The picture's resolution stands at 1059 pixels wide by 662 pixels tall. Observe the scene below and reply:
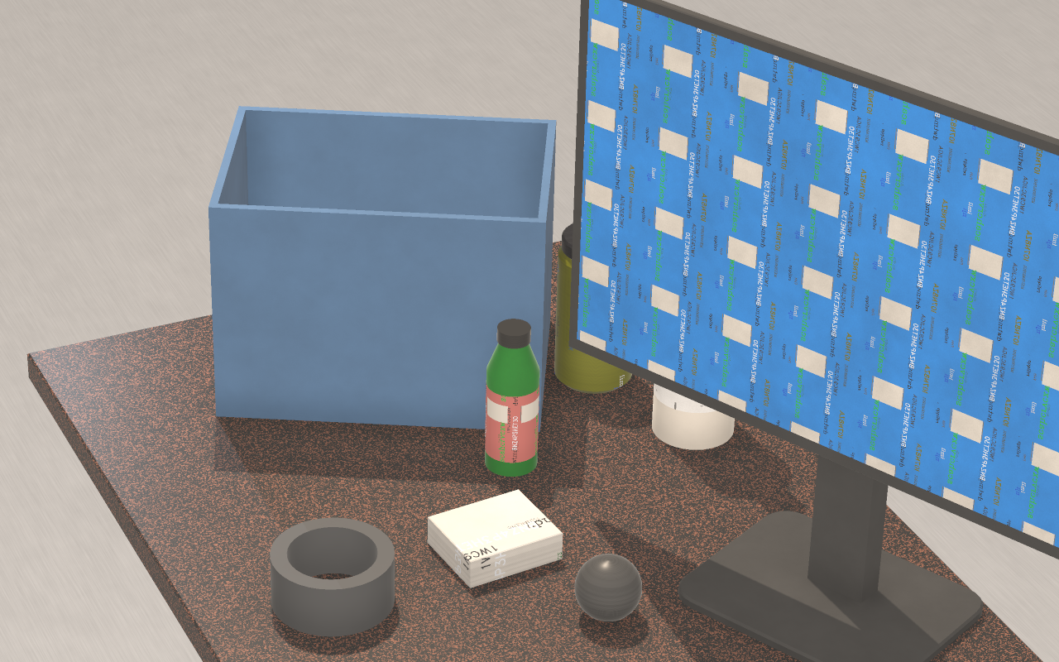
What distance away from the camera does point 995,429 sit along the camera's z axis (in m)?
2.364

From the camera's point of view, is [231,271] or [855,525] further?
[231,271]

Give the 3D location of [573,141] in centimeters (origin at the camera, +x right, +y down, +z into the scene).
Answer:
(7.2, -31.0, 493.0)

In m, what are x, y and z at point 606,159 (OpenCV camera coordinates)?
(0.064, -0.143, 2.517)

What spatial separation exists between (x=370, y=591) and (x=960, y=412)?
1.668ft

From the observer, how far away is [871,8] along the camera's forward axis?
5.396 meters

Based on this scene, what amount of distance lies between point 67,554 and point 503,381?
54.56 inches

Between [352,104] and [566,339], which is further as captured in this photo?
[352,104]

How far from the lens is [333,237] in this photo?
268.6 centimetres

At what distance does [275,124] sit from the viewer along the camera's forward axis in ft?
9.345

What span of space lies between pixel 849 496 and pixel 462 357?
41.9 centimetres

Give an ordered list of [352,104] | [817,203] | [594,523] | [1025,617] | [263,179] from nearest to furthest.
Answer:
[817,203] < [594,523] < [263,179] < [1025,617] < [352,104]

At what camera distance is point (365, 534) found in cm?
255.0

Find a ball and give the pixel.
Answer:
(608,587)

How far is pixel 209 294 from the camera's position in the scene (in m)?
4.480

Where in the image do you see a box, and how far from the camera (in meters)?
[495,538], 2.583 meters

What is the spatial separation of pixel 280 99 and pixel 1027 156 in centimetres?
291.3

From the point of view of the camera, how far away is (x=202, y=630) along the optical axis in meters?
2.508

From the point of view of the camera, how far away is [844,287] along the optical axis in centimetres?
240.5
